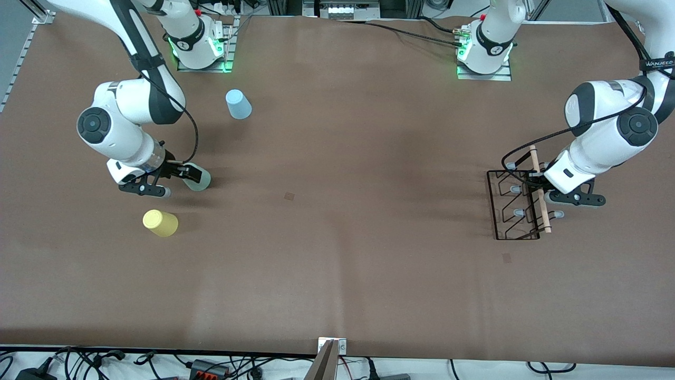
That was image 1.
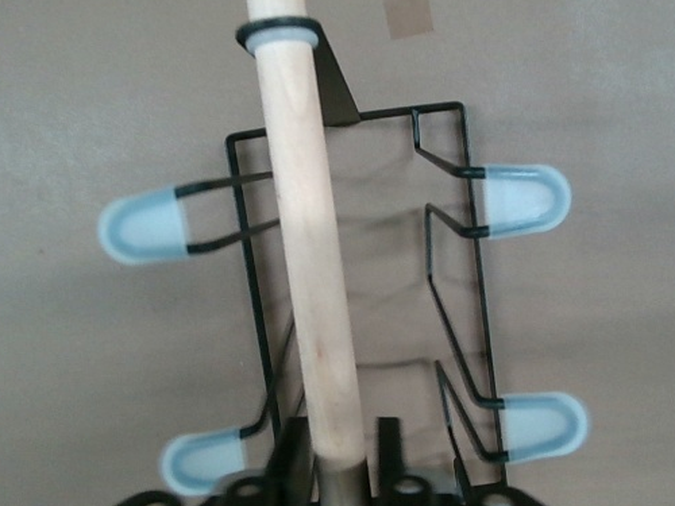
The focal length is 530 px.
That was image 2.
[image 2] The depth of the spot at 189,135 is 29.7cm.
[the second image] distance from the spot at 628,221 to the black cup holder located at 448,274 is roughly 10.3cm
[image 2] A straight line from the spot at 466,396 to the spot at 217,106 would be 21.6cm long.
